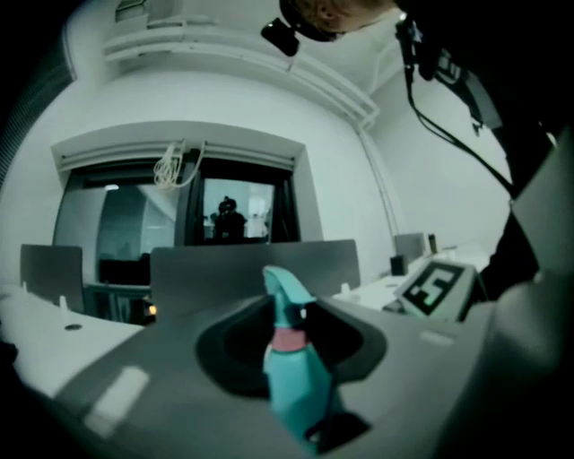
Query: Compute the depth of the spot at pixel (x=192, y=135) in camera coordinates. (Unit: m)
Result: Maybe 0.657 m.
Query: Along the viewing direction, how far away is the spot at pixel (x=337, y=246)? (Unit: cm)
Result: I'd say 54.8 cm.
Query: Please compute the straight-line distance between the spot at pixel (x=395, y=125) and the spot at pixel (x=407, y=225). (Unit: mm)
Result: About 1369 mm apart.
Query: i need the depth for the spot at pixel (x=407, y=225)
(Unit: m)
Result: It's 1.336 m away.
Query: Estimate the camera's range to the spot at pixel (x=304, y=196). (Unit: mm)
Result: Somewhere near 939 mm.
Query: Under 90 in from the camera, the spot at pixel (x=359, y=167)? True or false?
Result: true
